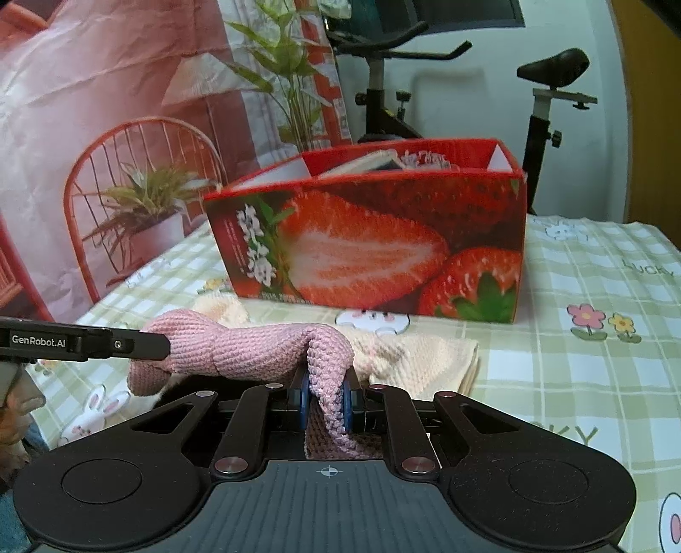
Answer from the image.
What's the camera depth reading for the spot at (x=72, y=291), in mm?
Answer: 528mm
What's the distance from my viewpoint to the spot at (x=233, y=228), in mm?
Answer: 317mm
What's the range from the camera to the spot at (x=549, y=460), in mm?
Answer: 49mm
Going by depth from the camera, is the spot at (x=542, y=262) the nearer one relative to the spot at (x=192, y=75)?
Answer: Yep
Which would the camera see as farther away: the spot at (x=468, y=276) or the spot at (x=527, y=80)?
Answer: The spot at (x=527, y=80)
Using depth, how far is the spot at (x=233, y=228) from the spot at (x=72, y=291), in mm?
Answer: 500mm
Estimate the distance that separates the spot at (x=549, y=460) and the spot at (x=542, y=262). In mm, please.
Answer: 333mm
